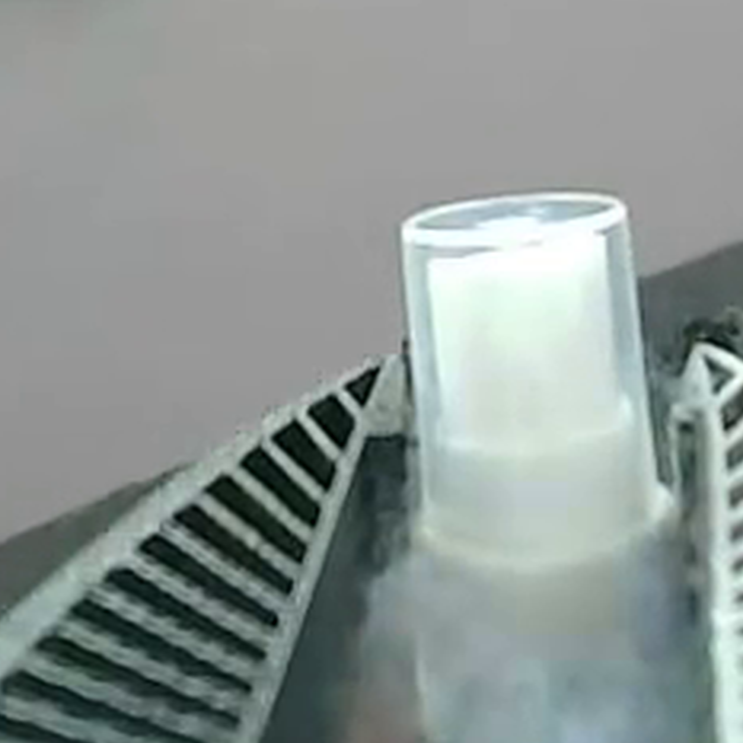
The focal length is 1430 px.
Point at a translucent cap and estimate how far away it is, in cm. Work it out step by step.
Location: (524, 326)
Edge pixels: (417, 387), (643, 374)
Size in pixels = √((643 − 417)² + (387 − 374)²) = 226 px
True size ≈ 1.9 cm
Distance = focal length × true size ÷ size in pixels = 1430 × 1.9 ÷ 226 = 12.0 cm
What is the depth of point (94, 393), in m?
0.510
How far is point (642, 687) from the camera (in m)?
0.121
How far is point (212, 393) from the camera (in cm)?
53.7
